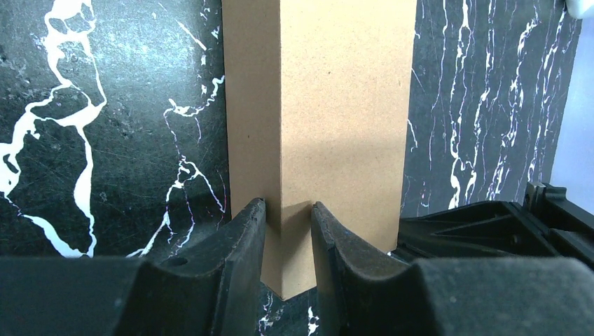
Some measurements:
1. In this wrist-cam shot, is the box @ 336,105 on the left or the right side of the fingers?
right
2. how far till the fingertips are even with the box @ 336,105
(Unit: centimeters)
3.5
